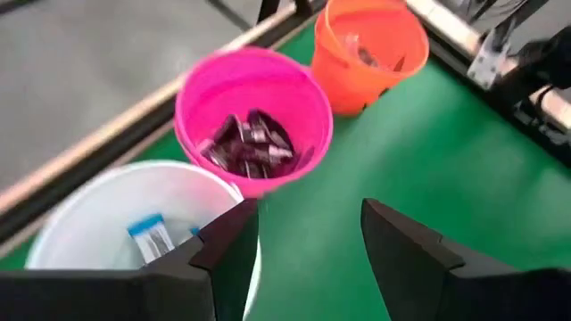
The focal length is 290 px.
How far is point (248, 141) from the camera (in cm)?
33.5
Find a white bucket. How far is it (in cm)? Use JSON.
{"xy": [84, 241], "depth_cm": 21.6}
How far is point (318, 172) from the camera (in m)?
0.392
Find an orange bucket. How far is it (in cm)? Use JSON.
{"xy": [379, 20], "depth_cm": 42.3}
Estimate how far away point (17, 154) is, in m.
1.064
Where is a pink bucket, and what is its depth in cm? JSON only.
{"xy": [244, 79], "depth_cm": 32.4}
